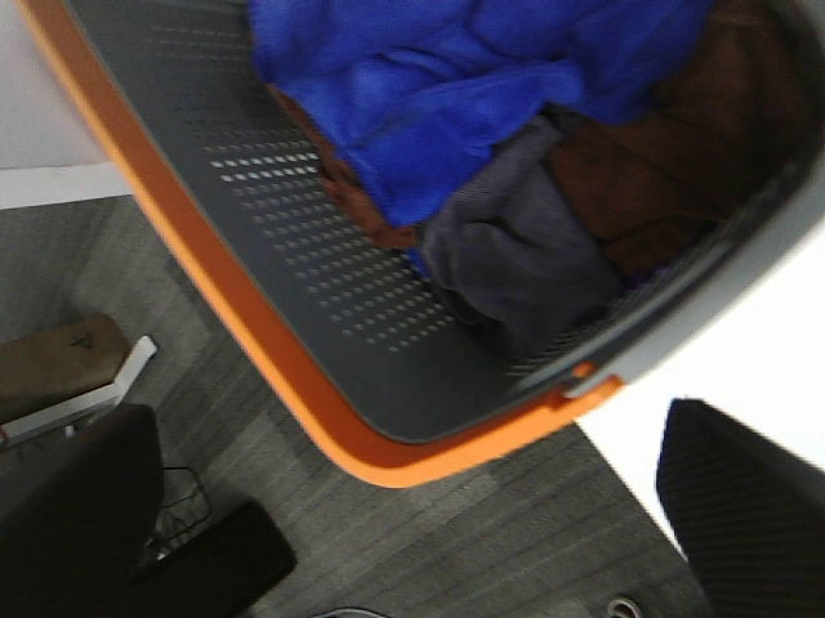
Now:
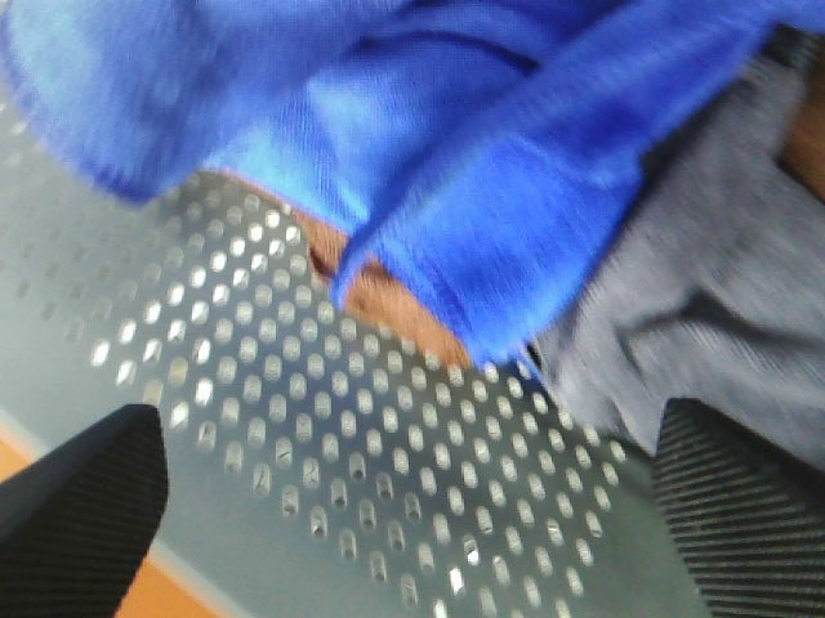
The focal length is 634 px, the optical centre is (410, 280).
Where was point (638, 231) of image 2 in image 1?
[481, 177]
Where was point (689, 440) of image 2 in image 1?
on the gripper
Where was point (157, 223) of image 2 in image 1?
[246, 122]
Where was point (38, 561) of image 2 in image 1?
on the gripper
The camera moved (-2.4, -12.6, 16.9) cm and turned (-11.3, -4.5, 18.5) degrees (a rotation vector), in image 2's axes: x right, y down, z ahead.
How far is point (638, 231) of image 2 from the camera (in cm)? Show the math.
Same point in image 1: (481, 177)
Lens distortion: small
Without the rotation = (481, 177) rotated by (11.3, 4.5, -18.5) degrees = (477, 16)
Shift in y = 16 - 231 = -215 px
Pixels from centre = 16 - 280 = -264 px
Depth = (focal length × move down - pixels from centre × move ahead) / shift = (634 × (-12.6) - (-264) × 16.9) / (-215) = (-7988.4 - (-4461.6)) / (-215) = -3526.8 / (-215) = 16.4 cm
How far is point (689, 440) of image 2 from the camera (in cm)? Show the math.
Same point in image 1: it moves with the camera, so can't triangulate
Depth by eye ≈ 10.9 cm
